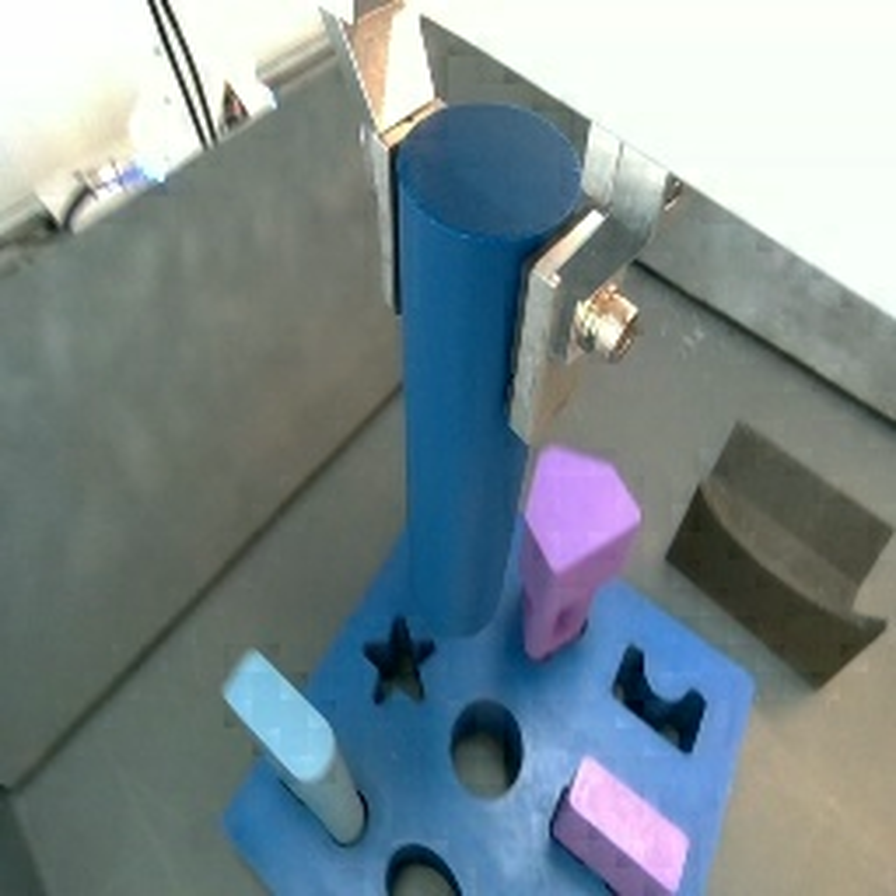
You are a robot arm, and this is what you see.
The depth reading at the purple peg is 26.1 centimeters.
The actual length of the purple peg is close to 10.2 centimeters.
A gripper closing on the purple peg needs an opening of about 5.0 centimeters.
